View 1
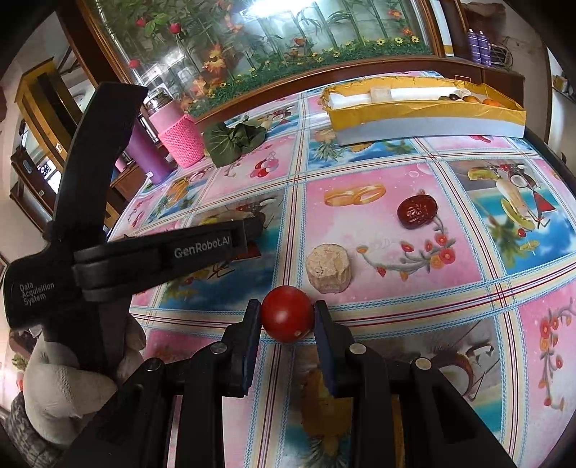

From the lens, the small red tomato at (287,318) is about 11 cm away.
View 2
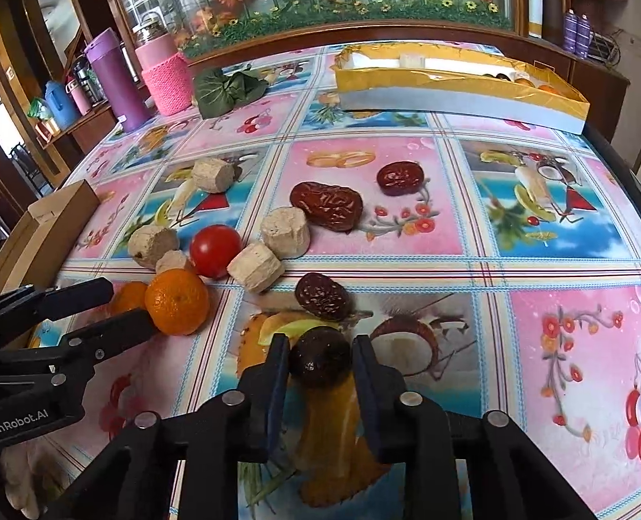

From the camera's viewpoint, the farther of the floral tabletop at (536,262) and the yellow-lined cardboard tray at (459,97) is the yellow-lined cardboard tray.
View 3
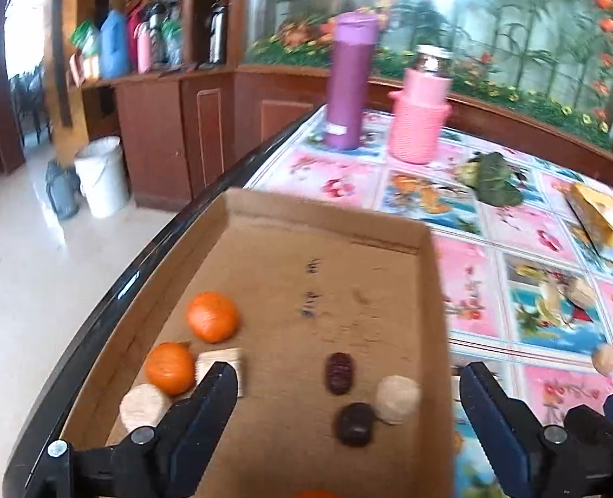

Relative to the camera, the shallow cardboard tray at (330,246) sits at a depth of 31 cm.
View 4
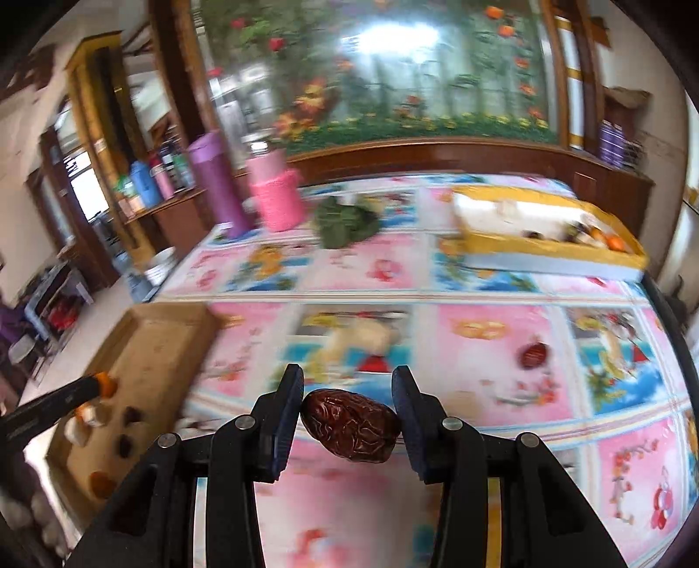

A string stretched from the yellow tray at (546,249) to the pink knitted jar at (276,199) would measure 41 cm.
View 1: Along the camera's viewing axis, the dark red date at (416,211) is 13 cm out.
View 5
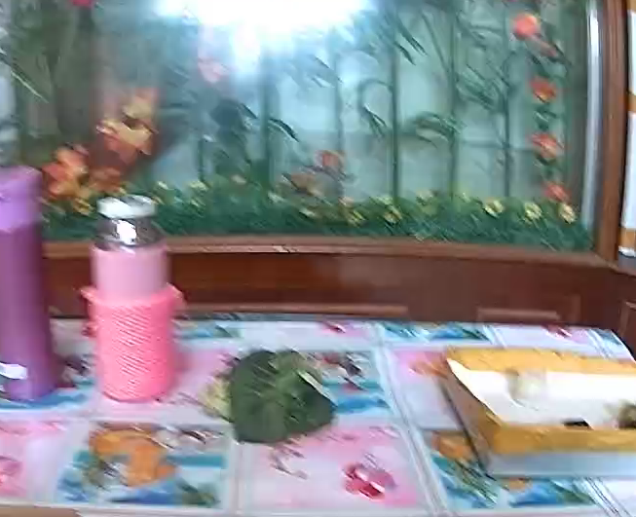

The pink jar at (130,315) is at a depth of 51 cm.
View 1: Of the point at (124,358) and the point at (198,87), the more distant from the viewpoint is the point at (198,87).
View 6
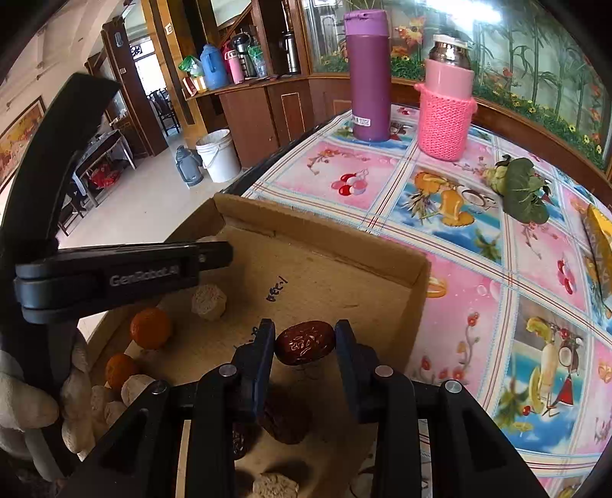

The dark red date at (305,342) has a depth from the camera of 11 cm.
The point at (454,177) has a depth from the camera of 24 cm.
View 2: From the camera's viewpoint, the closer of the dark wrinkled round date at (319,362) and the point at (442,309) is the dark wrinkled round date at (319,362).
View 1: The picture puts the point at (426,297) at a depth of 11 cm.
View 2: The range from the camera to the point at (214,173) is 20 cm.
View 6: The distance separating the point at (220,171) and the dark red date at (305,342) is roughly 184 cm.
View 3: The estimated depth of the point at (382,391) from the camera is 18 cm.
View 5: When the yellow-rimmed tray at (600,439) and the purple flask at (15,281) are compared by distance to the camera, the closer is the yellow-rimmed tray.
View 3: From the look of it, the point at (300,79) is 125 cm from the camera.
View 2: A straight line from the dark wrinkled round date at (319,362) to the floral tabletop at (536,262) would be 13 cm long.
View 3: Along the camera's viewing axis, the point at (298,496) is 13 cm out.
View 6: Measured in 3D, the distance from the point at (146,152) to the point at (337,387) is 396 cm.
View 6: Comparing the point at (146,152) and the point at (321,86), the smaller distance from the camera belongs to the point at (321,86).
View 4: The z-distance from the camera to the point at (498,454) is 6 cm.
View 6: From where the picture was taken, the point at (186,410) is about 6 cm away.
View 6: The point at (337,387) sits 13 cm from the camera.
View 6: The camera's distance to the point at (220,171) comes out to 165 cm.
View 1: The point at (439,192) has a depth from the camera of 15 cm.
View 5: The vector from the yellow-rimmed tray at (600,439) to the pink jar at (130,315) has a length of 41 cm.
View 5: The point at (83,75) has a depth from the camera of 135 cm.
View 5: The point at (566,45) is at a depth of 145 cm.
